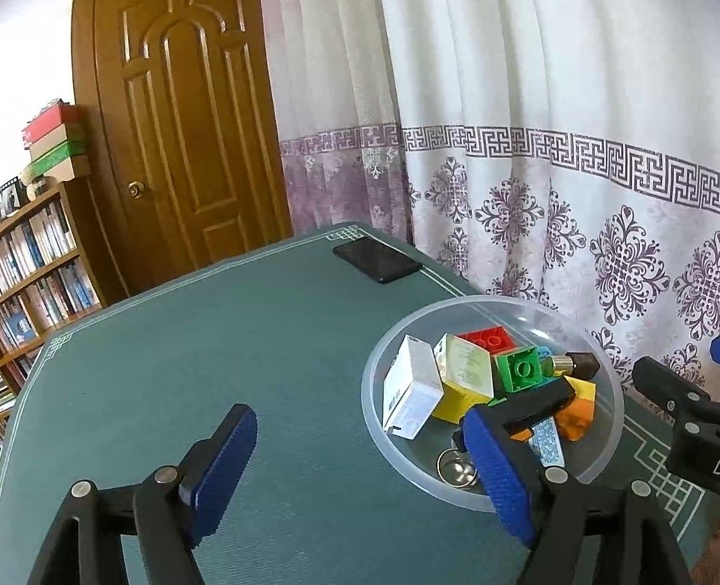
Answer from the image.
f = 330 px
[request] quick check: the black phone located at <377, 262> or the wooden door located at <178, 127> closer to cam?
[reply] black phone
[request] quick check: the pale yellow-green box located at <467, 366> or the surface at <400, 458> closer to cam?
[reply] surface at <400, 458>
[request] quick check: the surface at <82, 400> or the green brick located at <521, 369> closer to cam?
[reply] green brick located at <521, 369>
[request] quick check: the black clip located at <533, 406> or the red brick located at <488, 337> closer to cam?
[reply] black clip
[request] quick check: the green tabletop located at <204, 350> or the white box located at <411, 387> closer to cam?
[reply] white box
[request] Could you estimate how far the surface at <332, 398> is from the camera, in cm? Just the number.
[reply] 29.3
